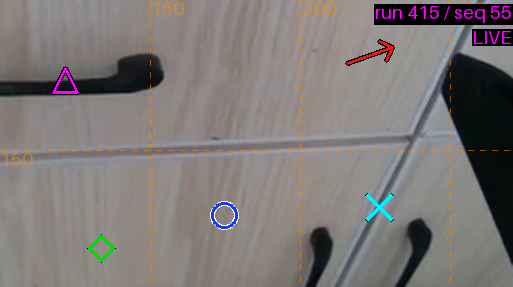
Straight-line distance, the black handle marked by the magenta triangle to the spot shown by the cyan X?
0.243 m

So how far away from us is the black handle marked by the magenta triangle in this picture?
0.255 m

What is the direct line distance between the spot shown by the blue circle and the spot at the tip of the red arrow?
0.147 m

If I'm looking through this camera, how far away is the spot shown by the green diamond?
0.381 m

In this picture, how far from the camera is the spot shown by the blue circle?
0.384 m

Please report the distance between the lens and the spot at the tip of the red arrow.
0.308 m

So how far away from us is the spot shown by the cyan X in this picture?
0.422 m

